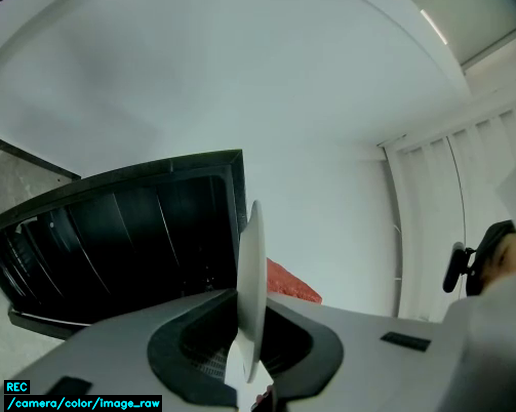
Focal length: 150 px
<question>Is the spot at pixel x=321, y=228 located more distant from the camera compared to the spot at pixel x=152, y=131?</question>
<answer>yes</answer>
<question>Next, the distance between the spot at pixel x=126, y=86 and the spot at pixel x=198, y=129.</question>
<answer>About 36.9 cm apart.</answer>
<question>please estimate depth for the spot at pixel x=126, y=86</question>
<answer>Roughly 31.5 cm from the viewpoint.</answer>
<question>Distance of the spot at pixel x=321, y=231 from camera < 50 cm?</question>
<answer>no</answer>
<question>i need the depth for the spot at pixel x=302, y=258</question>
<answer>It's roughly 109.5 cm from the lens.</answer>
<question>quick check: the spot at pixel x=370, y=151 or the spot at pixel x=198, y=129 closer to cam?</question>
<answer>The nearer one is the spot at pixel x=198, y=129.</answer>
